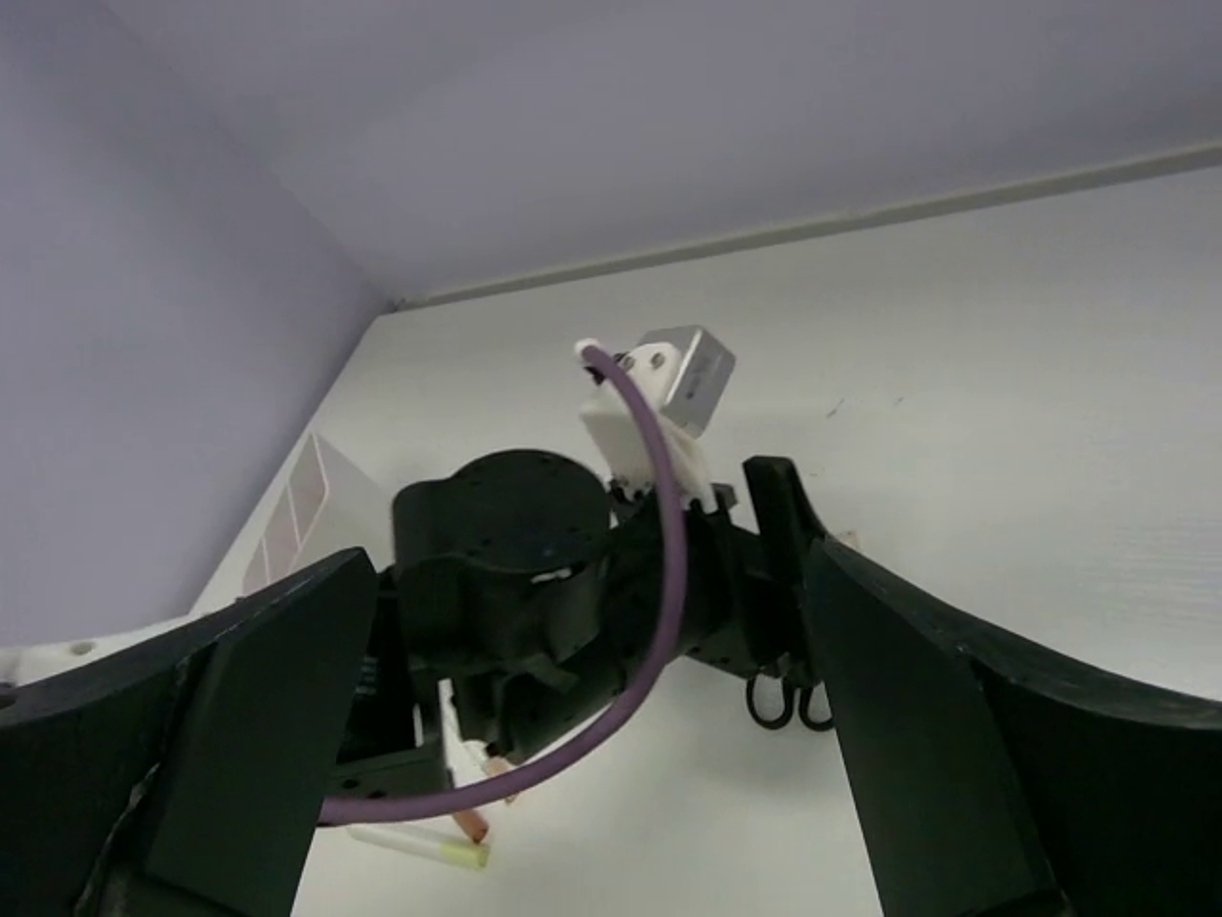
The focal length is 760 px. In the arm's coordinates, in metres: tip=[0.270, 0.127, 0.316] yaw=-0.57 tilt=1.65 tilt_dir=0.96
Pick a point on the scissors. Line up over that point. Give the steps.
Scissors: at (799, 705)
Spot straight below the gripper: (924, 913)
Gap right in the picture ≈ -0.037 m
Gap up in the picture ≈ 0.104 m
Picture right, in the arm's axes = (cos(yaw), sin(yaw)) = (cos(-0.57), sin(-0.57)) = (0.842, -0.540)
Picture up, in the arm's axes = (-sin(yaw), cos(yaw)) = (0.540, 0.842)
Move = gap right · picture right + gap up · picture up = -0.037 · (0.842, -0.540) + 0.104 · (0.540, 0.842) = (0.025, 0.108) m
Target = tip + move = (0.270, 0.127) + (0.025, 0.108) = (0.295, 0.235) m
Distance to move = √(0.025² + 0.108²) = 0.111 m
Lined up to begin with (within 0.02 m)? 0.111 ≥ 0.02, so no
